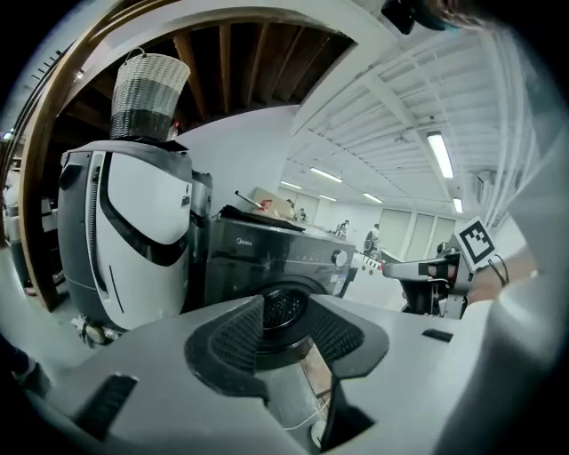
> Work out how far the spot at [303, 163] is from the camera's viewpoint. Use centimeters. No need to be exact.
Close to 411 cm.
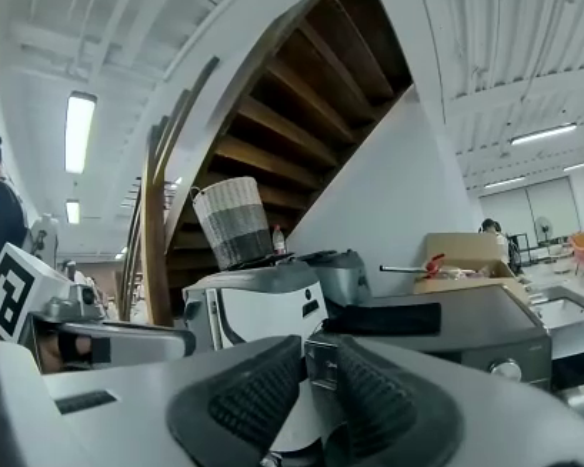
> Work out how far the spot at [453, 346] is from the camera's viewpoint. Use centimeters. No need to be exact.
Close to 33 cm.
